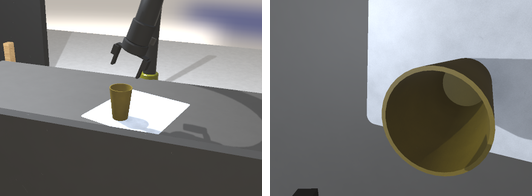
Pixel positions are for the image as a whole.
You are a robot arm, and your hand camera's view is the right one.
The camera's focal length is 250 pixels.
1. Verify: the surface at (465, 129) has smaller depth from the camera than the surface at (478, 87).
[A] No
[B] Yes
A
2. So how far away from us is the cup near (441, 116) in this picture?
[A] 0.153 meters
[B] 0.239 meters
B
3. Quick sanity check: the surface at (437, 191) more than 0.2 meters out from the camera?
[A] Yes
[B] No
A
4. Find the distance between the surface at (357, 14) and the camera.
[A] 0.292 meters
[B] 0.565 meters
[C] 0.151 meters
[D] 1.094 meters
A
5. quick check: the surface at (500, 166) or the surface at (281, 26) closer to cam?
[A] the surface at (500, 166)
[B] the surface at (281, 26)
A
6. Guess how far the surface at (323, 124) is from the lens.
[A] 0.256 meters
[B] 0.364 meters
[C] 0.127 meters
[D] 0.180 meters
B
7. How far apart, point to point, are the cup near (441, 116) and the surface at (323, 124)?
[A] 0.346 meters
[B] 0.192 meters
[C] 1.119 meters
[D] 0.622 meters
B
